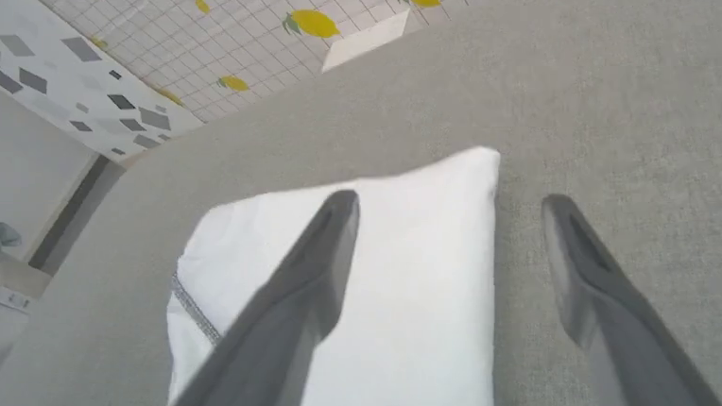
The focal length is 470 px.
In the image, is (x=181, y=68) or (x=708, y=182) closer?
(x=708, y=182)

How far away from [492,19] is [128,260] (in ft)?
1.304

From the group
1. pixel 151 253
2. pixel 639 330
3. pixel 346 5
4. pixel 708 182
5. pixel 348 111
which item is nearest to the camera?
pixel 639 330

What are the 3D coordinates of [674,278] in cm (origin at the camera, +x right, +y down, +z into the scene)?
(11.3, 2.8, 15.6)

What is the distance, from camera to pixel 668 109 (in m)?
0.190

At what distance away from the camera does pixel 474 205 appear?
201 mm

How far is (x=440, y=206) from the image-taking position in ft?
0.683

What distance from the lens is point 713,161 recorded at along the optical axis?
0.166 m

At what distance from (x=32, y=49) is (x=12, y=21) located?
9.4 centimetres

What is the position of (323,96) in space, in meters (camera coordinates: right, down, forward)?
(-0.032, -0.096, 0.425)

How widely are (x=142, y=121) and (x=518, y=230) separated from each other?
1.541 m

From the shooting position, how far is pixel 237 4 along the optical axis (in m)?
1.042

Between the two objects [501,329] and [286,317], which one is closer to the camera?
[286,317]

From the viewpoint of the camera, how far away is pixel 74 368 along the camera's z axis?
16.80 inches

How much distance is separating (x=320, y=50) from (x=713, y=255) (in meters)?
1.045

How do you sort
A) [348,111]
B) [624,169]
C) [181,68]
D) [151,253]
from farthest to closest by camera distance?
[181,68] > [151,253] > [348,111] > [624,169]

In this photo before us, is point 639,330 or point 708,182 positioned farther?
point 708,182

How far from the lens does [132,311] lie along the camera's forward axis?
412mm

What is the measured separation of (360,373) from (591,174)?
5.19 inches

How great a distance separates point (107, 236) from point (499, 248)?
0.495 m

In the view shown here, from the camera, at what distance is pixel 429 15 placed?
92.3 cm

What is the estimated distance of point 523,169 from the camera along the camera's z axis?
22.7 centimetres

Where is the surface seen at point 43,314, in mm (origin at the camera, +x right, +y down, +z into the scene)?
(-334, 118, 558)
